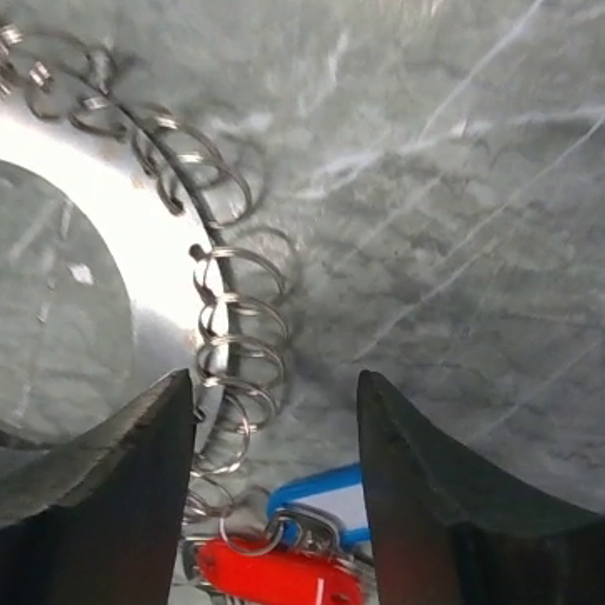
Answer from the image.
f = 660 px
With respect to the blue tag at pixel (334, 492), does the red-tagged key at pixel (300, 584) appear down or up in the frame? Down
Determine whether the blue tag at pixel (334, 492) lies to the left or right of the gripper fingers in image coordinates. Right
